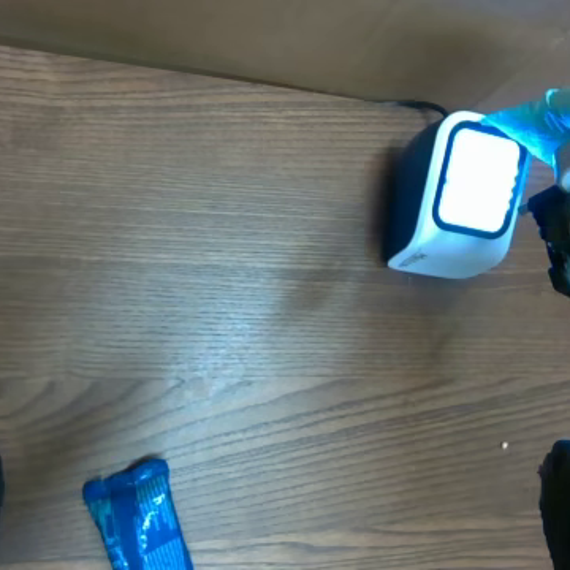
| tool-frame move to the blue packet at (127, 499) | left by 96mm, down by 215mm and forward by 182mm |
